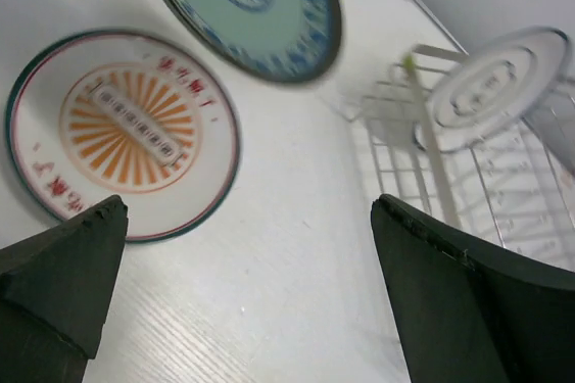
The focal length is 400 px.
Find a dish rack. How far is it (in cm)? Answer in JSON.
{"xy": [512, 189], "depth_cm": 55.5}
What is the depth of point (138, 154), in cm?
31.7
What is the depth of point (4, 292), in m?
0.075
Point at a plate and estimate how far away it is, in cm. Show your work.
Pixel: (115, 112)
Opposite edges: (9, 98), (237, 167)
Size in the image = √((237 - 9)² + (167 - 98)²) = 238 px
True size ≈ 17.8 cm
Distance from the camera = focal length × true size / size in the image = 400 × 17.8 / 238 = 29.9 cm
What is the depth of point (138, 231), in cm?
28.9
